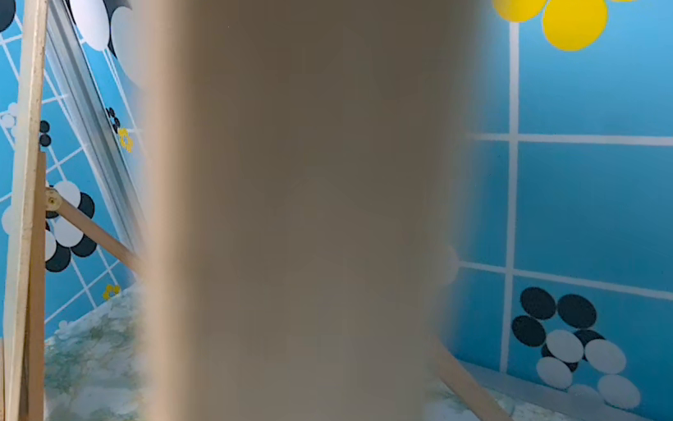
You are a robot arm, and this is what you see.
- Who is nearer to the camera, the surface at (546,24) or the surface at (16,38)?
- the surface at (546,24)
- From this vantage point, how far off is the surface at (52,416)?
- 19.4 inches
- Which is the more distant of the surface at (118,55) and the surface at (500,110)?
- the surface at (118,55)
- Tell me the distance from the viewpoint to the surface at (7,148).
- 27.2 inches
